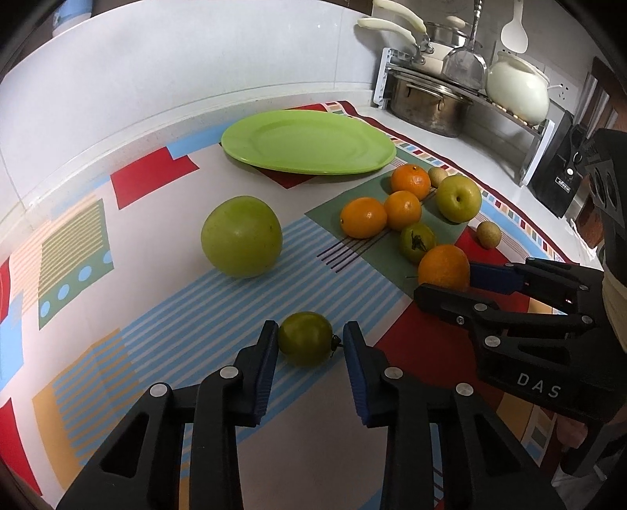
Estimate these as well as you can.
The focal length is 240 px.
[request] Regardless of apparent size in the photo, which is smaller, the larger green fruit at (240, 236) or the small yellow fruit at (488, 232)? Answer in JSON.
[reply] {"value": "small yellow fruit"}
[request] Is the small yellow fruit at (488, 232) found to the left or right of the orange at (362, 216) in this wrist-cam image? Answer in JSON.
[reply] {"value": "right"}
[request] left or right: which way does the green plate at (284, 140) go to reach the small yellow fruit at (488, 232)? Answer in JSON.
[reply] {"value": "right"}
[request] The larger green fruit at (240, 236) is fixed in place; which horizontal direction should the orange at (362, 216) be shifted to reach it? Answer in JSON.
[reply] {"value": "left"}
[request] Up or down in the image: which way must the green plate at (284, 140) move to reach the larger green fruit at (240, 236)? Answer in JSON.
[reply] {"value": "down"}
[request] Which way does the larger green fruit at (240, 236) need to move relative to the camera to reach the green plate at (284, 140), farther or closer? Answer in JSON.
[reply] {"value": "farther"}
